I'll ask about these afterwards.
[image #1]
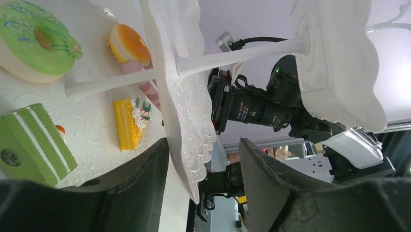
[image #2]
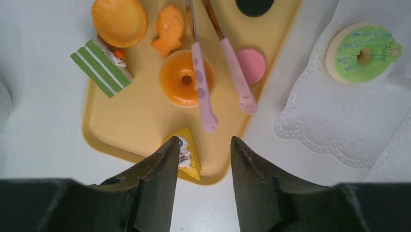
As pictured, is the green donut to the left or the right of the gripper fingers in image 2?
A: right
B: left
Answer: A
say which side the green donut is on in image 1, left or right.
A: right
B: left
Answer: B
